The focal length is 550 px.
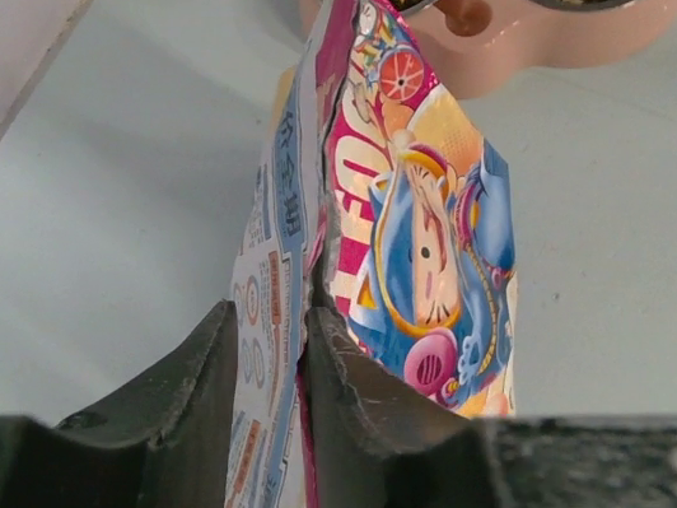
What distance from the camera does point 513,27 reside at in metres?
0.42

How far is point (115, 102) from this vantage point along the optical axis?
0.53 metres

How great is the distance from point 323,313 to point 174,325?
36.5cm

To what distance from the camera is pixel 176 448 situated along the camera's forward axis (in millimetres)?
63

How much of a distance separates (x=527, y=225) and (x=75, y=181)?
16.39 inches

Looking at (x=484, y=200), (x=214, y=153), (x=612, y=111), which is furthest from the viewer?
(x=214, y=153)

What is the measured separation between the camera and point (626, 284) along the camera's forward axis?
42.1 centimetres

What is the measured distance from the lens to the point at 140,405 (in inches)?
3.10

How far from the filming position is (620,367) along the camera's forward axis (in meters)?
0.41

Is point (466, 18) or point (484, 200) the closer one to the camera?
point (484, 200)

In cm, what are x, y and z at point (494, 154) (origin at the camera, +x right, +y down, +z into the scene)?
(7.8, -5.1, 29.0)

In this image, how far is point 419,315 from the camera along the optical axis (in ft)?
0.77

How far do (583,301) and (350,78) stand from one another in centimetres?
29.9

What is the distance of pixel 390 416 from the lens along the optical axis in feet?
0.25

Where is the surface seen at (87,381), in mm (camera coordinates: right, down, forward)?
(-229, 116, 473)

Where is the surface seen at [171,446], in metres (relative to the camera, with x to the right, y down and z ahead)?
(-0.019, 0.022, 0.061)

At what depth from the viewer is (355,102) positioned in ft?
0.65

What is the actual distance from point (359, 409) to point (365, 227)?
127 mm

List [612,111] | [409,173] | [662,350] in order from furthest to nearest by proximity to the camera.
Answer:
[612,111]
[662,350]
[409,173]

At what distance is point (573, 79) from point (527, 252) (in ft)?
0.48

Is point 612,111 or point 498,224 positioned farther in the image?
point 612,111

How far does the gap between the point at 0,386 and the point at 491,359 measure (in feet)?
1.48

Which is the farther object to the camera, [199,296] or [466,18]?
[199,296]
